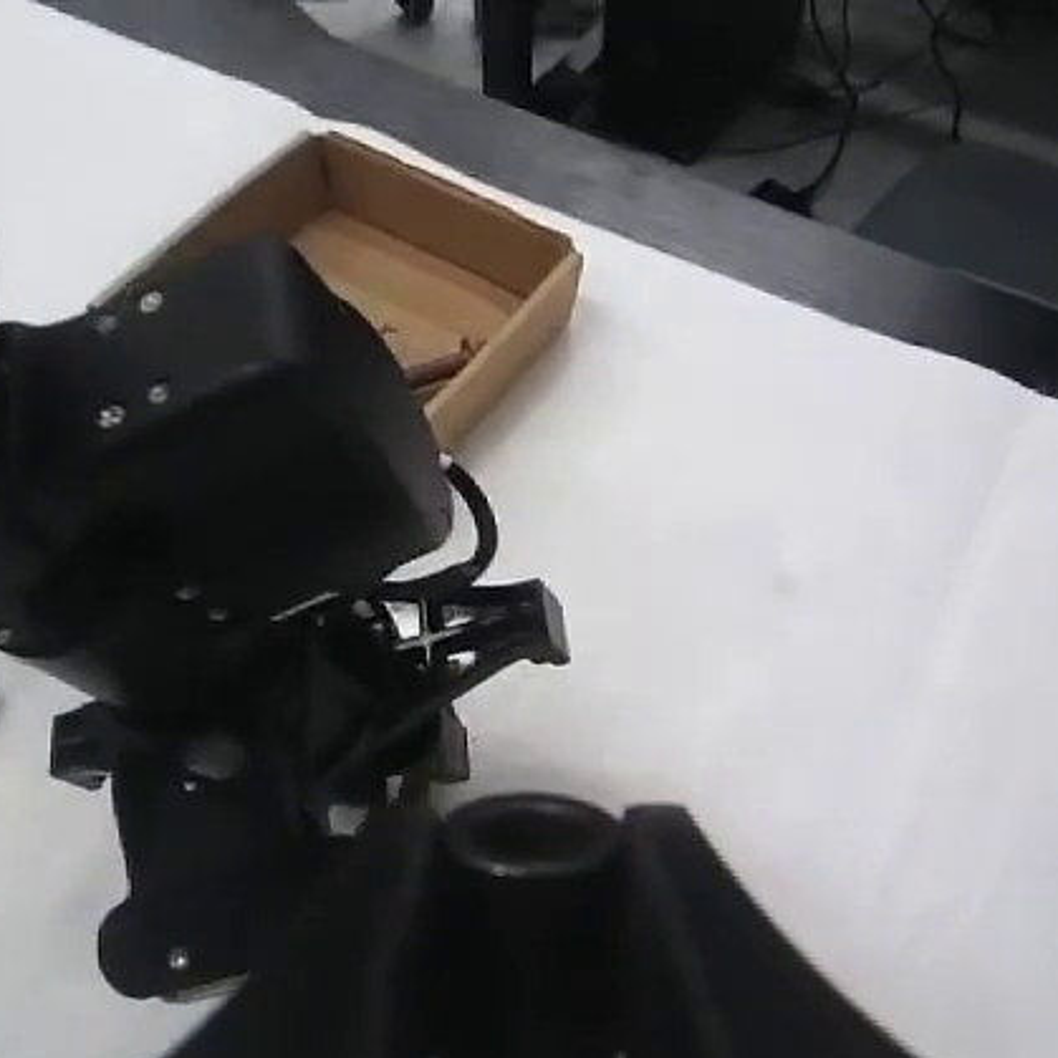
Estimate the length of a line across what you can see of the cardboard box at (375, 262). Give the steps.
True span ~ 16.0 cm
Edge pixels: (244, 182), (537, 362)
Apparent span = sqrt((537 - 244)**2 + (362 - 182)**2) = 344 px
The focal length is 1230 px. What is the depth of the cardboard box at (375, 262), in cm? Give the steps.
Distance from the camera = focal length * true span / apparent span = 1230 * 16.0 / 344 = 57.2 cm
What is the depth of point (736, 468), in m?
0.536
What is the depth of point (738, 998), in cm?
8.3
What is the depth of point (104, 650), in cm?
26.8
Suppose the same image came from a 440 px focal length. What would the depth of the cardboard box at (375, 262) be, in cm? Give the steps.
Distance from the camera = focal length * true span / apparent span = 440 * 16.0 / 344 = 20.5 cm
